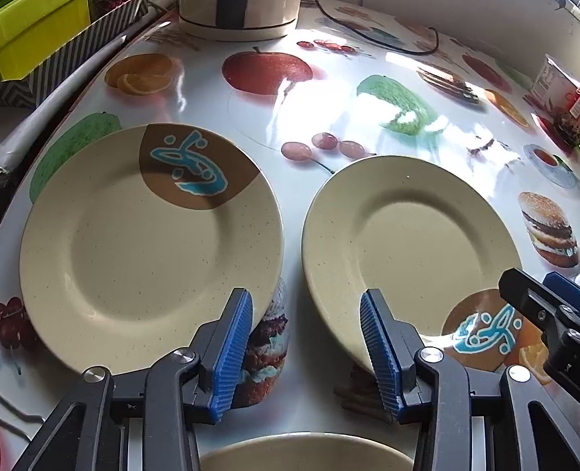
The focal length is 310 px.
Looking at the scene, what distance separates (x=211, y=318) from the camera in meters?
0.129

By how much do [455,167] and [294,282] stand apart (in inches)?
6.71

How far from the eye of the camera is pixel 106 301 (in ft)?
0.422

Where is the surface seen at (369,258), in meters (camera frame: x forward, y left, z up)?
(0.161, -0.043, -0.012)

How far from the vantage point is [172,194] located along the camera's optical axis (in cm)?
16.0

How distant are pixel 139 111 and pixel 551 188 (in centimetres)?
41.2

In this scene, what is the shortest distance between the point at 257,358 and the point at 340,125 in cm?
17.5

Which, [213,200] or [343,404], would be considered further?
[213,200]

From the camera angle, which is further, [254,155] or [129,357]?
[254,155]

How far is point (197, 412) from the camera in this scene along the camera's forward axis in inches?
2.54

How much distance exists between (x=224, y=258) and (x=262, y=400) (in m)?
0.071

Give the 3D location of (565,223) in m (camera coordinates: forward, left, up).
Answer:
(0.222, -0.287, 0.008)

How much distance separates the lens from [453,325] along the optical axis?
14.6cm

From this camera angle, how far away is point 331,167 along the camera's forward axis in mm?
199

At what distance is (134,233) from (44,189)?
0.227ft

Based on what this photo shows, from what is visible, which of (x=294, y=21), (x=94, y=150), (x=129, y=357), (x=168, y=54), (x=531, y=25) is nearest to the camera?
(x=129, y=357)

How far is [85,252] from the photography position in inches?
5.39

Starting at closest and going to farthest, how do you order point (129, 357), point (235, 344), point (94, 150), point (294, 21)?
point (235, 344)
point (129, 357)
point (94, 150)
point (294, 21)

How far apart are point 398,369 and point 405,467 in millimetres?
83

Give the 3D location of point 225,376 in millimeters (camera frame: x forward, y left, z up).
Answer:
(78, 18, -39)

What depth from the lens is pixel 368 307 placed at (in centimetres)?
10.4

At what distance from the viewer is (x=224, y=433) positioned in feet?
0.384

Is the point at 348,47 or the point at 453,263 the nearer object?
the point at 453,263
